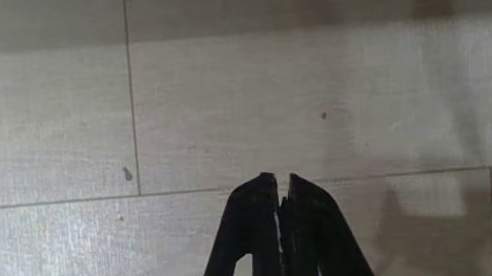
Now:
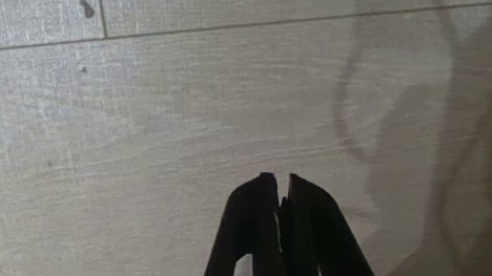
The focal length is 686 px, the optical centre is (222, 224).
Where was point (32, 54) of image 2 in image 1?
[83, 205]
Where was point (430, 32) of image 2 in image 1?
[378, 192]
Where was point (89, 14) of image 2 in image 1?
[129, 177]
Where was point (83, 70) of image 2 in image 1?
[120, 218]
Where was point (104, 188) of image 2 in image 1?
out of view
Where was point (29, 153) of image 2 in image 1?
out of view
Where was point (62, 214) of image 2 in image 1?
out of view
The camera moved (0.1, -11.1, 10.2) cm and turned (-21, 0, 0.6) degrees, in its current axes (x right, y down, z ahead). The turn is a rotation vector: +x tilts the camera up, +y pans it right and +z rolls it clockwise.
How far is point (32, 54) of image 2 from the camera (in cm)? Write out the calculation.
Same point in image 1: (83, 205)
Lens distortion: small
With the camera's turn undone = (83, 205) rotated by (21, 0, -0.6) degrees = (70, -60)
Disparity in y = -60 - 54 = -114 px
Pixels from centre = -60 - 224 = -284 px
Depth = (focal length * move down - pixels from centre * move ahead) / disparity = (686 * (-11.1) - (-284) * 10.2) / (-114) = (-7614.6 - (-2896.8)) / (-114) = -4717.8 / (-114) = 41.4 cm
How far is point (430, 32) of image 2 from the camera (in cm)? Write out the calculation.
Same point in image 1: (378, 192)
Lens distortion: small
With the camera's turn undone = (378, 192) rotated by (21, 0, -0.6) degrees = (390, -79)
Disparity in y = -79 - 32 = -111 px
Pixels from centre = -79 - 224 = -303 px
Depth = (focal length * move down - pixels from centre * move ahead) / disparity = (686 * (-11.1) - (-303) * 10.2) / (-111) = (-7614.6 - (-3090.6)) / (-111) = -4524 / (-111) = 40.8 cm
